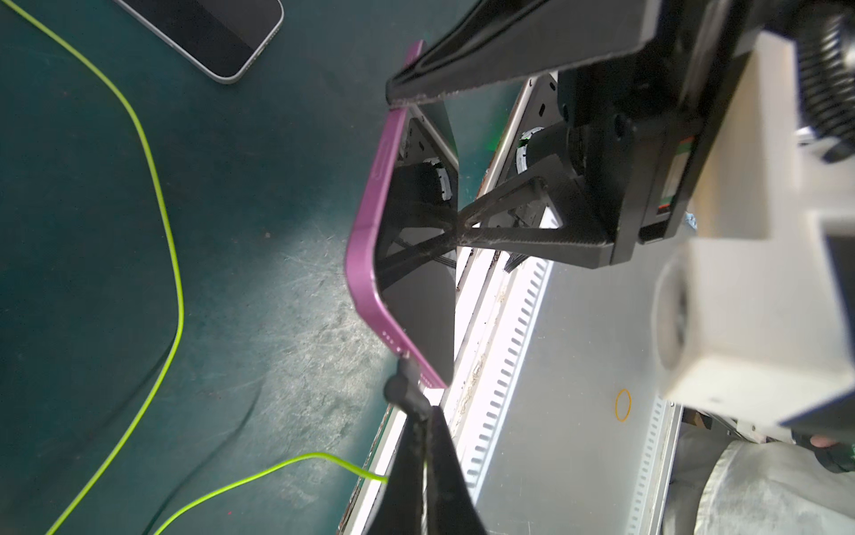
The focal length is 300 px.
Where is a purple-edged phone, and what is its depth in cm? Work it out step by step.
Location: (402, 246)
Edge pixels: (398, 355), (404, 108)
Size in the image = √((404 − 398)² + (355 − 108)²) = 247 px
Real size ≈ 8.6 cm
Distance from the camera = focal length × real size / size in the image = 300 × 8.6 / 247 = 10.4 cm
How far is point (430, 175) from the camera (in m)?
0.14
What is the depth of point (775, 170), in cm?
6.9
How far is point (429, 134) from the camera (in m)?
0.14
